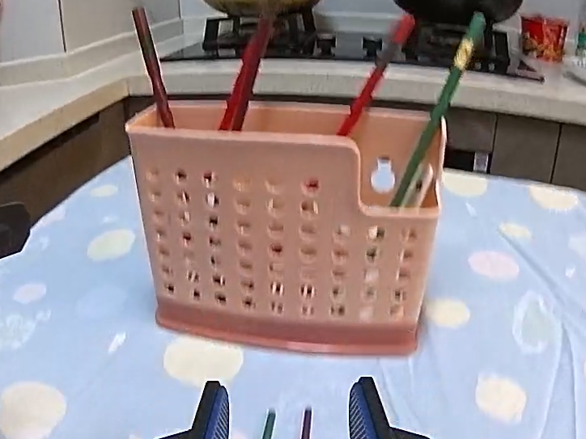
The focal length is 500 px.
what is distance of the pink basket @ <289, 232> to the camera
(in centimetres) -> Close to 28.8 centimetres.
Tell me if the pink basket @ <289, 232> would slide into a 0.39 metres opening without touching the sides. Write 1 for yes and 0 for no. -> 1
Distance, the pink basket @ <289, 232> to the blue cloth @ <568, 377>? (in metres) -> roughly 0.214 metres
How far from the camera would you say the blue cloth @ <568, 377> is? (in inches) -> 11.8 inches or so.
